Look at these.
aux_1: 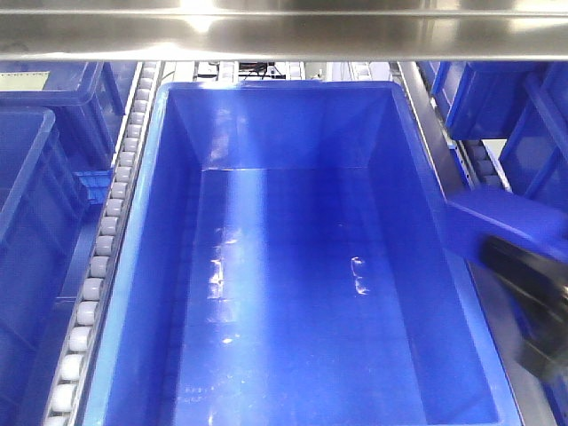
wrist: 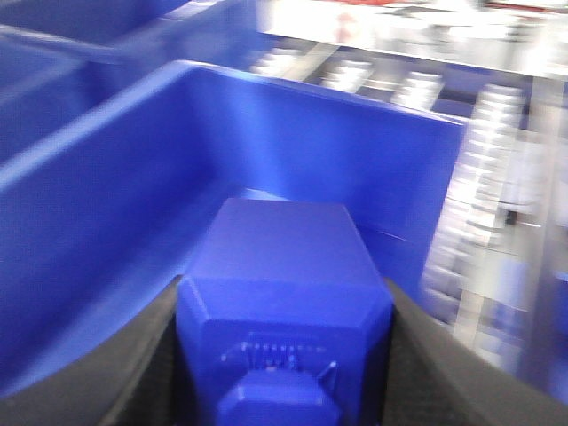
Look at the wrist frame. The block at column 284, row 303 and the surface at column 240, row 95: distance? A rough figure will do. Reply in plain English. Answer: It's about 46 centimeters.
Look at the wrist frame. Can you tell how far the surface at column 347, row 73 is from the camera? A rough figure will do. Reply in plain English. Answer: It's 94 centimeters away.
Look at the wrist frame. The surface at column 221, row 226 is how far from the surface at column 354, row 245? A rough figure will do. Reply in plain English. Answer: I'd say 4 centimeters.
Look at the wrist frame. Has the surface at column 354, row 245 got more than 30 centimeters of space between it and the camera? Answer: No
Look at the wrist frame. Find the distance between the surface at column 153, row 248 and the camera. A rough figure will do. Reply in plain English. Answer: Roughly 52 centimeters.
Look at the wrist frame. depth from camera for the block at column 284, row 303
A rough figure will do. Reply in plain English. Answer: Roughly 9 centimeters.
